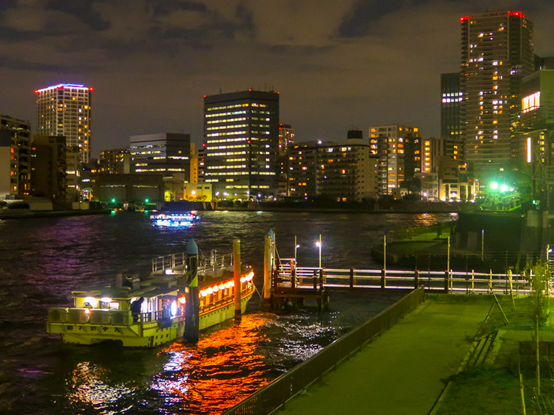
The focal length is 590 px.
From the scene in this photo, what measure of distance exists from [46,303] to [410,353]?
1203 inches

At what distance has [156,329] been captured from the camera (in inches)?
1090

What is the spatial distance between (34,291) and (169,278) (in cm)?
2005

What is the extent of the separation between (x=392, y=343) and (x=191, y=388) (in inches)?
313

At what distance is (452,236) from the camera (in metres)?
72.5

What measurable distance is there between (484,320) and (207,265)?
2183 cm

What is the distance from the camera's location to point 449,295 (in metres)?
28.8

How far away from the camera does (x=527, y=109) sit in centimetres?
5754

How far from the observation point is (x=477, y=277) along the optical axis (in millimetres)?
45797

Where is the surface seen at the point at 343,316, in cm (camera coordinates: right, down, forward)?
(394, 651, 3554)

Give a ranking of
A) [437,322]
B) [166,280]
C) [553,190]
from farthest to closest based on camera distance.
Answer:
[553,190] > [166,280] > [437,322]

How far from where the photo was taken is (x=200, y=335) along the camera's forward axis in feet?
98.6

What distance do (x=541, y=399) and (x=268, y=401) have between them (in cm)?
592

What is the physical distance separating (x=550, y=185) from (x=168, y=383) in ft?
135

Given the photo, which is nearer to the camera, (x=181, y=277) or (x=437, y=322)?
(x=437, y=322)

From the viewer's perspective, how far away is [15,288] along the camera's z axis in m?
48.7

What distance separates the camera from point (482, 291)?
3220cm

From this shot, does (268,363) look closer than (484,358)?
No

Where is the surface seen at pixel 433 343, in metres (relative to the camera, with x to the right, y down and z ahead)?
(5.20, 4.53, 19.81)

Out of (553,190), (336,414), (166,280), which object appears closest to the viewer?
(336,414)

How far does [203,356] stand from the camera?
26.6 metres

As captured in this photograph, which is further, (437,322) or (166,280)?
(166,280)

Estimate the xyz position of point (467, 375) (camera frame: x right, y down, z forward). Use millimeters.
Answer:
(4963, 4380, 15547)
